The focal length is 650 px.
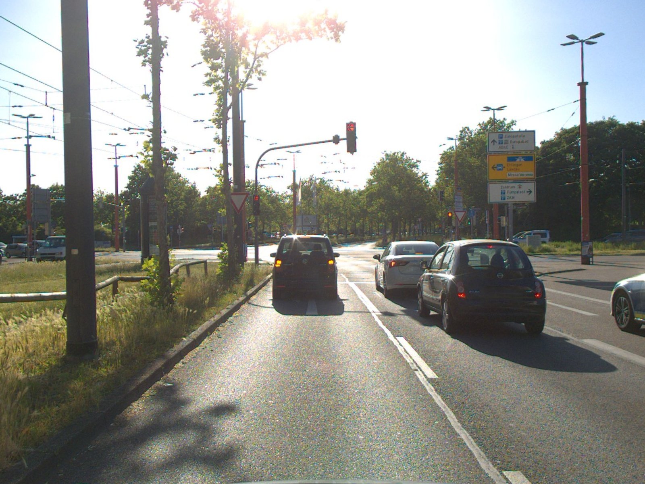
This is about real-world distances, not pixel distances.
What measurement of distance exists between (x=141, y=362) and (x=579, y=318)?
897 centimetres

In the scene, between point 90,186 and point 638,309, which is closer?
point 90,186

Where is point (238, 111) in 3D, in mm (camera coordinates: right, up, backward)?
(-2978, 4434, -23098)

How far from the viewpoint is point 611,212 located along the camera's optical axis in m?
75.0

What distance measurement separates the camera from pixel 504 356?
8.79 metres

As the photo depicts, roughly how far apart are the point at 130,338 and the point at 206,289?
5916mm

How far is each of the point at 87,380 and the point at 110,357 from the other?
100 centimetres

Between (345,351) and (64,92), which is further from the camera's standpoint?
(345,351)

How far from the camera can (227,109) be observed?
820 inches

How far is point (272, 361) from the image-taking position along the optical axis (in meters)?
8.26

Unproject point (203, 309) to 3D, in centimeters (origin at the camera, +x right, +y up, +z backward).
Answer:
(-222, -119, -1214)

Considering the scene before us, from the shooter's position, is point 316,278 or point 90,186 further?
point 316,278

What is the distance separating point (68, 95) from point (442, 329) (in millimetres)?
7039

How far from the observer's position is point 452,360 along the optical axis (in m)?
8.37

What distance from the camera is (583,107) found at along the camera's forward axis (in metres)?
38.2

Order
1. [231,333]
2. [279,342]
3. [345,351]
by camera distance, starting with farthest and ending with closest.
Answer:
1. [231,333]
2. [279,342]
3. [345,351]

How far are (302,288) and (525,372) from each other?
9.52 metres

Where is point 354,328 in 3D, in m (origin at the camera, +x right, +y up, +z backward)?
(0.55, -1.44, -11.35)

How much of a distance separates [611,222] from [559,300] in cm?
6924

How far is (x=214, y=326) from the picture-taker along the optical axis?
1077 centimetres

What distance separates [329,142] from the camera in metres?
26.1

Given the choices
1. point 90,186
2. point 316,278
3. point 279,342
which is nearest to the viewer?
point 90,186

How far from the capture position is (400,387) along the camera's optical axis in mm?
6932
